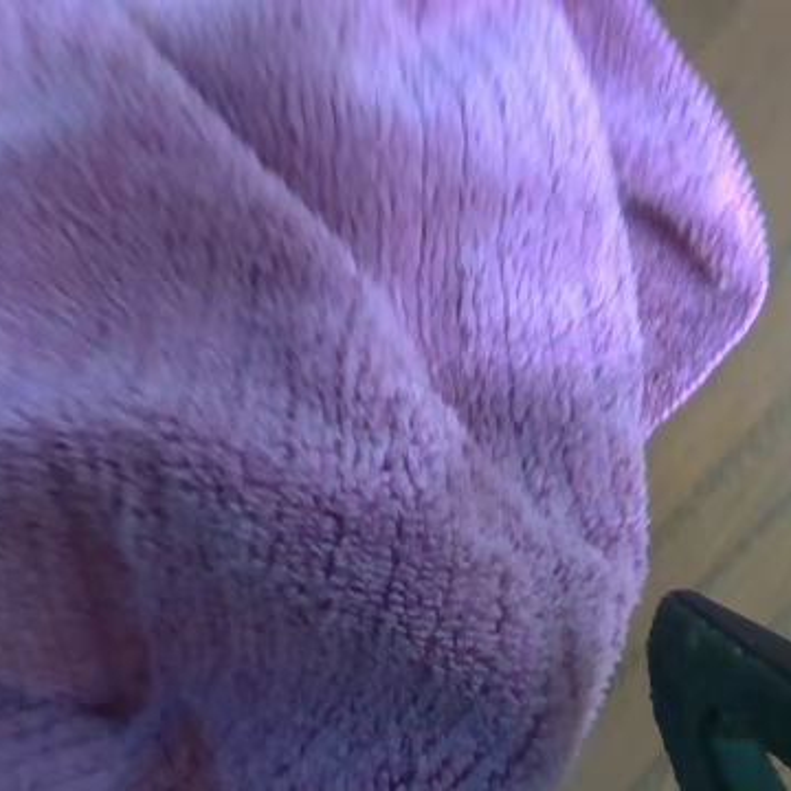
Distance of the purple cloth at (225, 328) from the gripper fingertips? Answer in meters. Round it.
about 0.05 metres
